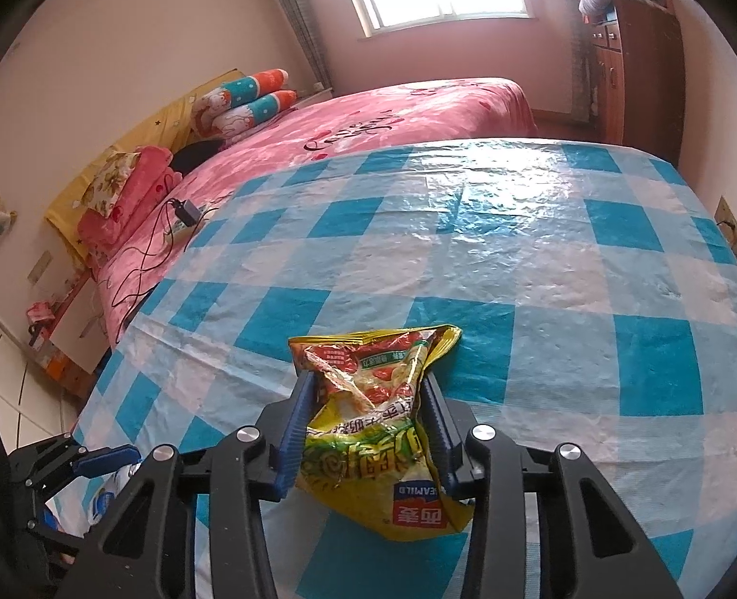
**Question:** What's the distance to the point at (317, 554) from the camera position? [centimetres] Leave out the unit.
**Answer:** 8.9

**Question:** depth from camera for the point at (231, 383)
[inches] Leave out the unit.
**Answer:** 6.6

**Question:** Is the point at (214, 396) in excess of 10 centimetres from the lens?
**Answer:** Yes.

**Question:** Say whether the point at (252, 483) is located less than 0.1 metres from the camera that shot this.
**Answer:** Yes.

